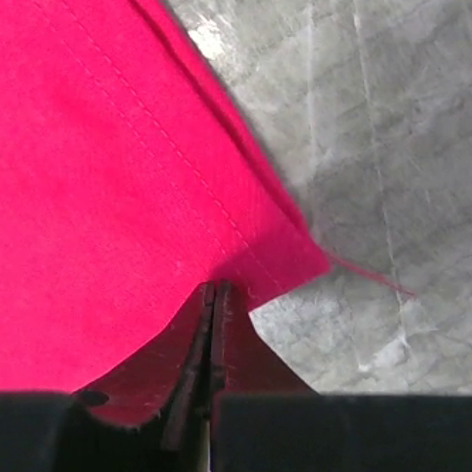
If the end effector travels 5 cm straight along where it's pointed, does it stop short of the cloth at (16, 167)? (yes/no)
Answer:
No.
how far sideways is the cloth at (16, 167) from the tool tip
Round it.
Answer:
Roughly 2 in to the left.
